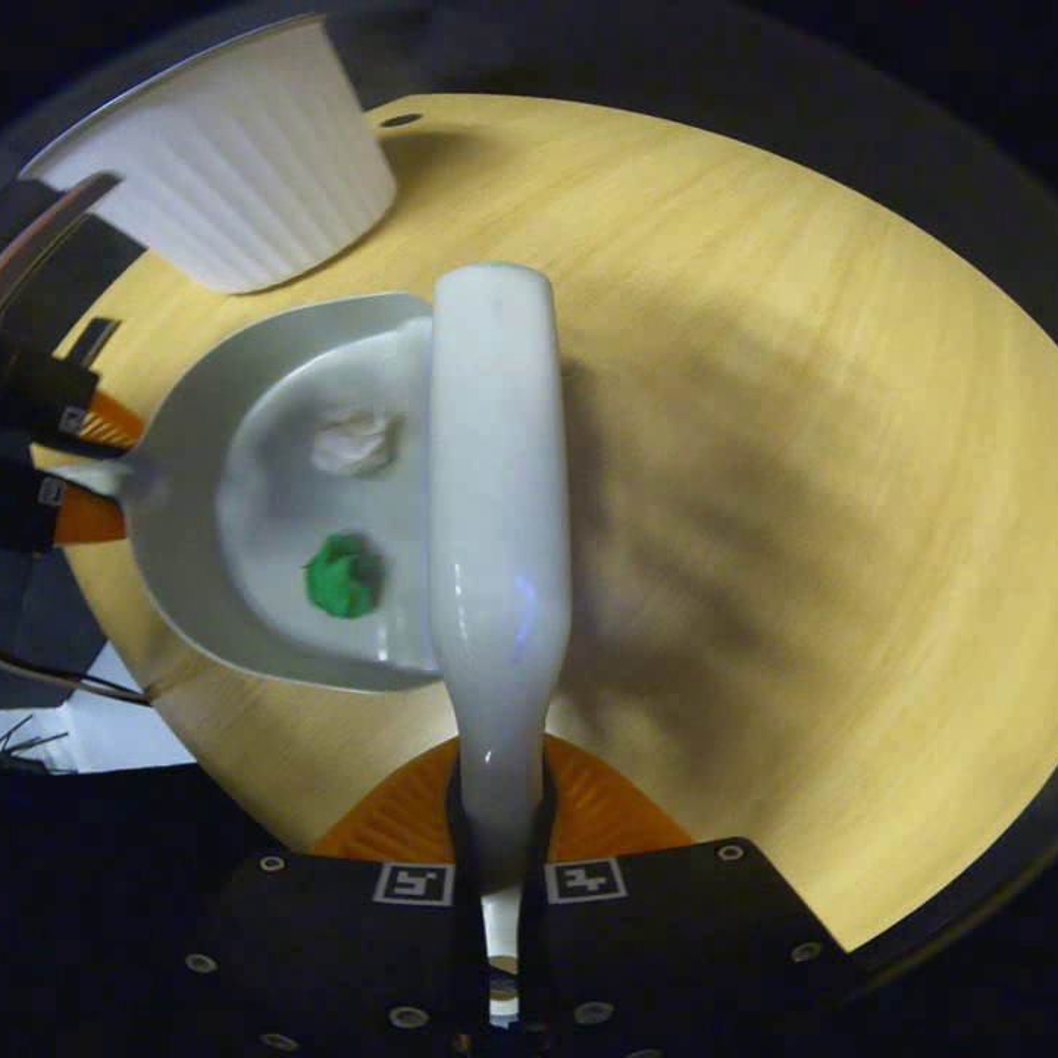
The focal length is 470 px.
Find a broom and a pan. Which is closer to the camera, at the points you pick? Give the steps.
Broom: at (497, 485), depth ≈ 10.2 cm
Pan: at (229, 544), depth ≈ 21.2 cm
Comparison: 10.2 < 21.2
Closer to the camera: broom
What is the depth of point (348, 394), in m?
0.213
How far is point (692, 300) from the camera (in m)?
0.193
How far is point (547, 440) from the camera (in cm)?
10.5
